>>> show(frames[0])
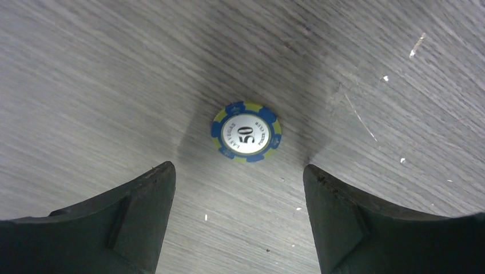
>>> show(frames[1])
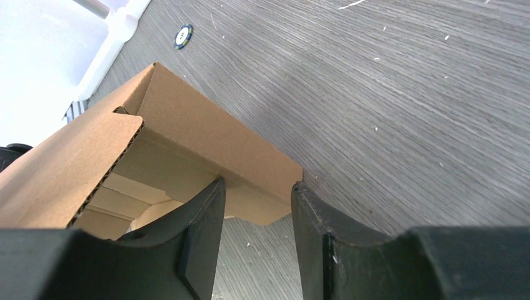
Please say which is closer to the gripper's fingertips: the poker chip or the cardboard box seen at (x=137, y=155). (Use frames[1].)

The cardboard box

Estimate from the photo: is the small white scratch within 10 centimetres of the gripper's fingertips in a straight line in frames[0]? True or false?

True

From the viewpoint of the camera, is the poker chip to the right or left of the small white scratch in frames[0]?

Left

